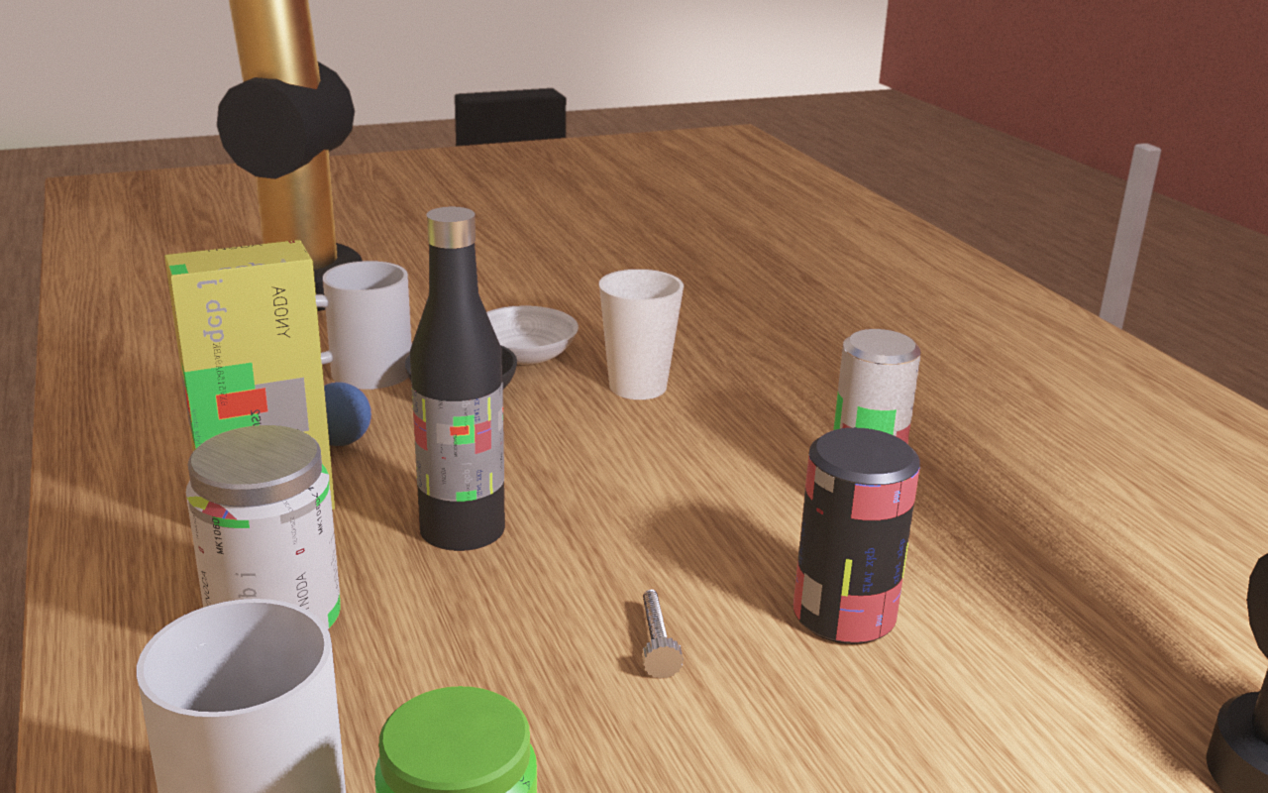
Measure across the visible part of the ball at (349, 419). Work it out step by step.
True size ≈ 4.7 cm
Endpoints: (346, 383), (351, 443)
Size in the image = √((351 - 346)² + (443 - 383)²) = 60 px
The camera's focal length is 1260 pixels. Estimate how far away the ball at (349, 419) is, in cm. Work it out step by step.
Distance from the camera = focal length · true size / size in the image = 1260 · 4.7 / 60 = 98.7 cm
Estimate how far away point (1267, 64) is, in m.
4.175
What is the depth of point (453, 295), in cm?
79.8
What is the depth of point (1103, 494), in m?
0.961
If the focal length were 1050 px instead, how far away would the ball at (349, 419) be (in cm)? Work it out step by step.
Distance from the camera = focal length · true size / size in the image = 1050 · 4.7 / 60 = 82.2 cm
